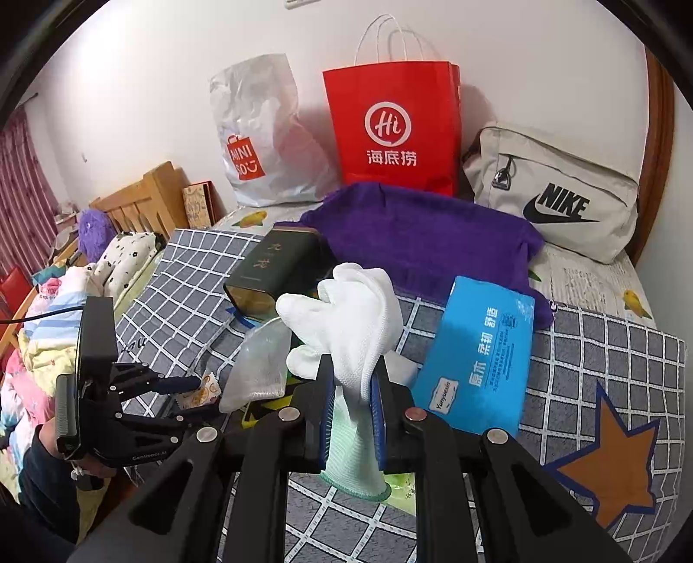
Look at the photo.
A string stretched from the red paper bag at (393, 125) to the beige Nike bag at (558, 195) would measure 301 millimeters.
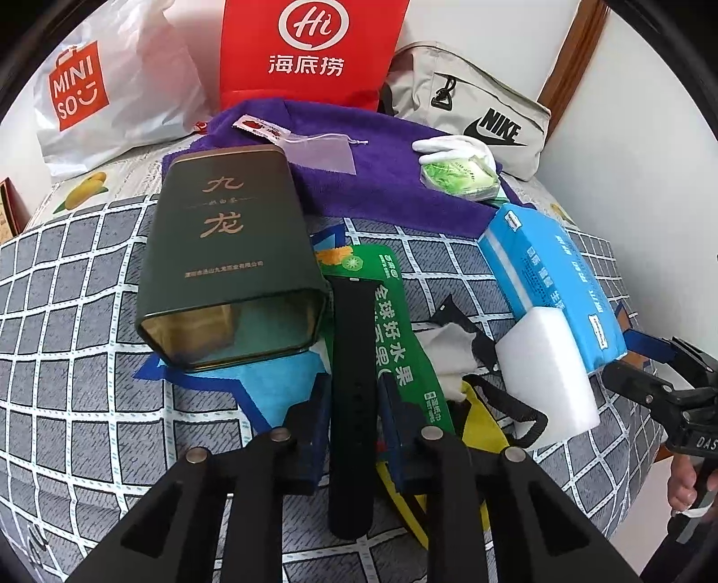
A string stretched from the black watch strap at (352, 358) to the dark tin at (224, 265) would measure 69 millimeters.
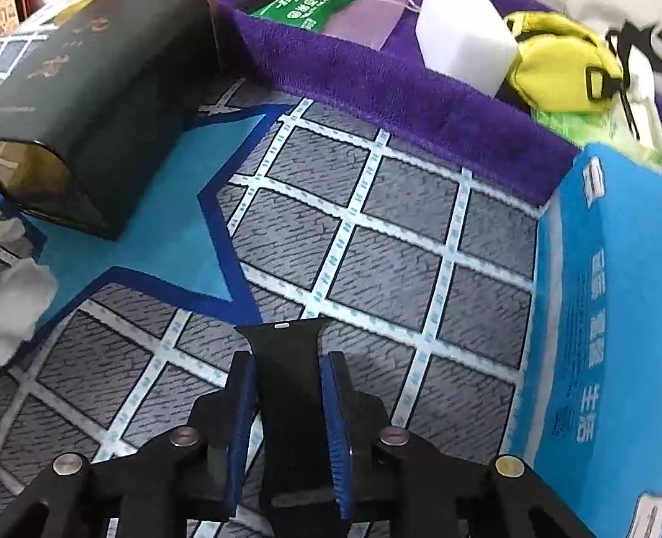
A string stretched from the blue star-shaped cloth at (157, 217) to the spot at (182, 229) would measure 14 millimeters.
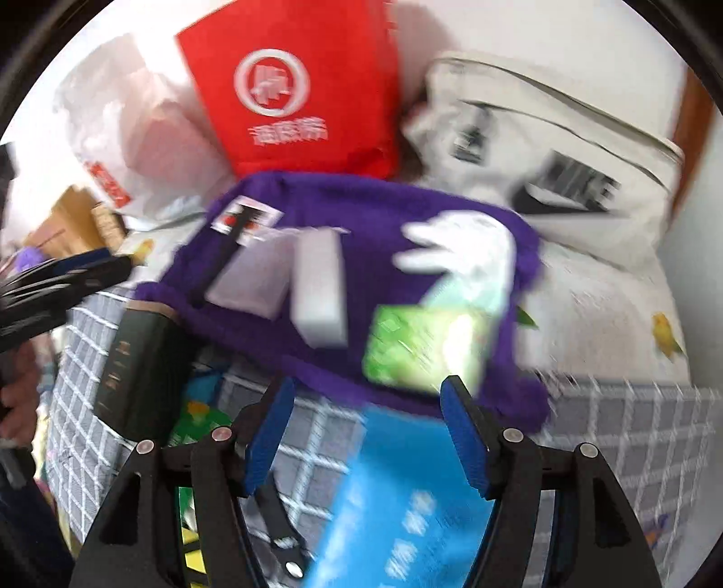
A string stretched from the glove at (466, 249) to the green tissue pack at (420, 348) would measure 89 millimeters.
